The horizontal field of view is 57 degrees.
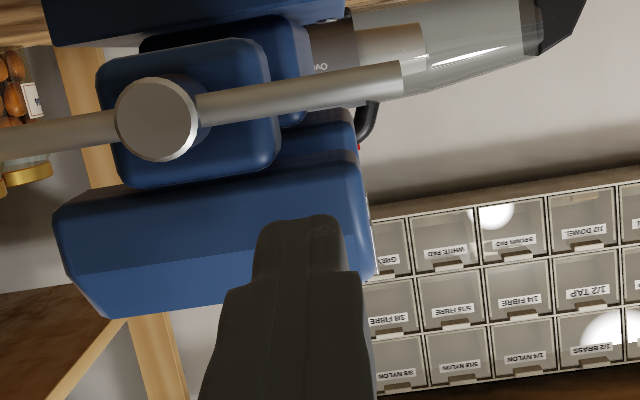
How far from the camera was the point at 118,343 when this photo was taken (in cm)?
97.3

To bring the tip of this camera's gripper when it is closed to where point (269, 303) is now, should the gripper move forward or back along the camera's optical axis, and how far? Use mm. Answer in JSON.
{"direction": "back", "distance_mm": 39}

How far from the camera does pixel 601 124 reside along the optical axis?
2.818 ft

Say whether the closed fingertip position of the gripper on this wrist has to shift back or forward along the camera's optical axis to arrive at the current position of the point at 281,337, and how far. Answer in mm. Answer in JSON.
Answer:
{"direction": "back", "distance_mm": 48}

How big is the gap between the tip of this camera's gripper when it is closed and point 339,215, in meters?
0.049

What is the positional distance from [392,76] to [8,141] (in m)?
0.112

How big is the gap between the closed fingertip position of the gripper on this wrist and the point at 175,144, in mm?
49

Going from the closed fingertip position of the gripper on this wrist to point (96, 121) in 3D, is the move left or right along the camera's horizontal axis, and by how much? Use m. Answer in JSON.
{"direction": "left", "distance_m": 0.061}

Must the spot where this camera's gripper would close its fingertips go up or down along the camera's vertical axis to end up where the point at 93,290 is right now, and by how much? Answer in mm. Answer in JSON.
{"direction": "down", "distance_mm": 19}

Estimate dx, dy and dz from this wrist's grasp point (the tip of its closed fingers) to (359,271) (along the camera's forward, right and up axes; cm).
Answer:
(6.5, 1.8, -1.3)

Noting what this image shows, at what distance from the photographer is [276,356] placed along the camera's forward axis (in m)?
0.100

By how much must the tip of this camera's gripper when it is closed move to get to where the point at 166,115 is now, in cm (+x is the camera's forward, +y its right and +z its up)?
(1.3, -3.9, 3.7)

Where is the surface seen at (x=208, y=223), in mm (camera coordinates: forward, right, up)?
(201, -38, -8)

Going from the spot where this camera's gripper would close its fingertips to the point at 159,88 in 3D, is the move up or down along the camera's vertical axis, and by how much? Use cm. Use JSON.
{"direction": "up", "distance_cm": 4.4}

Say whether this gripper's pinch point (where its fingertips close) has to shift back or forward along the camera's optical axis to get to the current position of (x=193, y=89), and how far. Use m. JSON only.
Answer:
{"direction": "forward", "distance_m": 0.022}

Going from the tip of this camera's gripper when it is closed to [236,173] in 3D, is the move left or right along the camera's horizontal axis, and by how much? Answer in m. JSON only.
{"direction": "left", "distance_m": 0.024}

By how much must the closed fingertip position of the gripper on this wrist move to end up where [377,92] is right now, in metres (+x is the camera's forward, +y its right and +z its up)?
(0.015, 0.020, 0.043)

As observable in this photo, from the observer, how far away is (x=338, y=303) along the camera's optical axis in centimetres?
10.9
